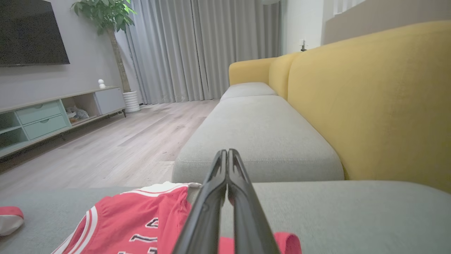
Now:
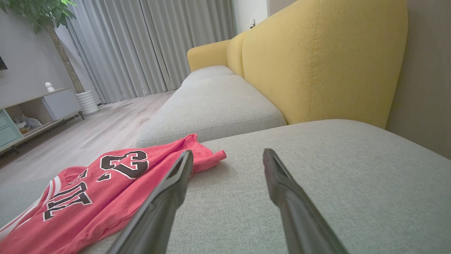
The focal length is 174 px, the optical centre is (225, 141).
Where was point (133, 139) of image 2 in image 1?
[168, 146]
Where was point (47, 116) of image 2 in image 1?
[94, 109]
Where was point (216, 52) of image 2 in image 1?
[258, 69]
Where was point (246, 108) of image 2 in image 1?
[297, 145]
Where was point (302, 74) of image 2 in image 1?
[377, 120]
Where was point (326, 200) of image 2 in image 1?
out of view
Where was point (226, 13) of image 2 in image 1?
[273, 31]
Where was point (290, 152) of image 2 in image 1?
[377, 239]
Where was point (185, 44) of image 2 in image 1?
[228, 57]
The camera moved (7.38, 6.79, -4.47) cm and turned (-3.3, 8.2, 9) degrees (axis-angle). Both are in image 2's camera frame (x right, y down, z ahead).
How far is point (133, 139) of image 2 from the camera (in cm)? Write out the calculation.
In image 1: (168, 146)
Lens distortion: small
Corrected for the turn = (168, 146) rotated by (3.3, -8.2, -9) degrees = (140, 147)
Parallax in y = 147 - 139 = 8 px, too small to triangulate
Estimated depth ≈ 151.6 cm
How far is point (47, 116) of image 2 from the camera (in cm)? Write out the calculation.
In image 1: (94, 109)
Lens distortion: too large to triangulate
Estimated depth ≈ 205.2 cm
